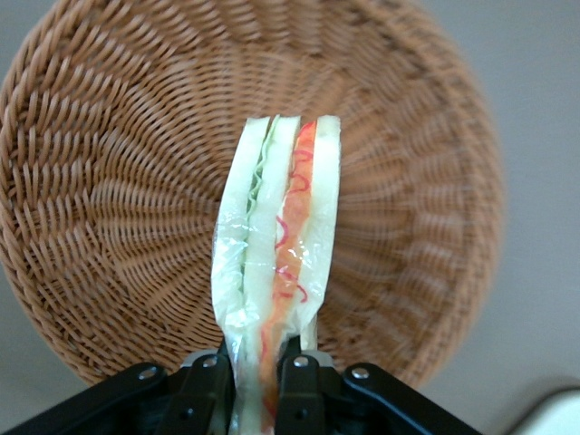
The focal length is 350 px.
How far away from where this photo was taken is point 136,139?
232 mm

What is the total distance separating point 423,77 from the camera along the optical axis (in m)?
0.180

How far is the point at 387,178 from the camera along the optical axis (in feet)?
0.746

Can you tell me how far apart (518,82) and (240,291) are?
0.715ft

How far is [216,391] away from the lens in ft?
0.332

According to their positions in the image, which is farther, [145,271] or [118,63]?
[145,271]

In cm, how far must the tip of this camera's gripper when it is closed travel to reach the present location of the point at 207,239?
10.3

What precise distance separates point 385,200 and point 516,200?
91 millimetres

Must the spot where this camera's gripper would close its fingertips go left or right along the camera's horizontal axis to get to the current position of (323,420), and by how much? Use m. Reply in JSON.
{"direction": "right", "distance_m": 0.020}

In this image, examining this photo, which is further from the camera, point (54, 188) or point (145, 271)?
point (145, 271)

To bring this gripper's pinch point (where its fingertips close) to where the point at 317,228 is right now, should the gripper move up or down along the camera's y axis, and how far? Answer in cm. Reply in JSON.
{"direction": "up", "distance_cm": 5.0}

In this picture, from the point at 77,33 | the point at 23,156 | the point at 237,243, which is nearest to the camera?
the point at 237,243

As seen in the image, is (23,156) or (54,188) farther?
(54,188)

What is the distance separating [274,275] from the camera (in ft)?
0.440

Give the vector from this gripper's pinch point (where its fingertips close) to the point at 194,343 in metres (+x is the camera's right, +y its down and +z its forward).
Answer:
(-0.061, 0.039, 0.098)

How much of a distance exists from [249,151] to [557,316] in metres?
0.253

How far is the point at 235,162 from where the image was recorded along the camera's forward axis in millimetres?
151

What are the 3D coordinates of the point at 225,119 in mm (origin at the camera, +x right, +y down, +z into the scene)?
(-43, -66, 226)

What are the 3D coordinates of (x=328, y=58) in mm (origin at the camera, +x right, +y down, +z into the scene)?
(22, -99, 213)

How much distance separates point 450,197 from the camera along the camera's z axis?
0.202 meters

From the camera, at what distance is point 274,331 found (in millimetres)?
129

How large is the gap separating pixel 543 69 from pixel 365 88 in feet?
0.369

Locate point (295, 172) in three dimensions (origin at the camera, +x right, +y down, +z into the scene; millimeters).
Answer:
(1, -21, 147)

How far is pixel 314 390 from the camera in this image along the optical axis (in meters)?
0.100

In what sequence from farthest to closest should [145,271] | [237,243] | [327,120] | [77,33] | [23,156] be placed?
[145,271], [23,156], [77,33], [327,120], [237,243]

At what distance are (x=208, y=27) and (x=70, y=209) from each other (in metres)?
0.149

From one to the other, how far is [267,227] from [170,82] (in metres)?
0.141
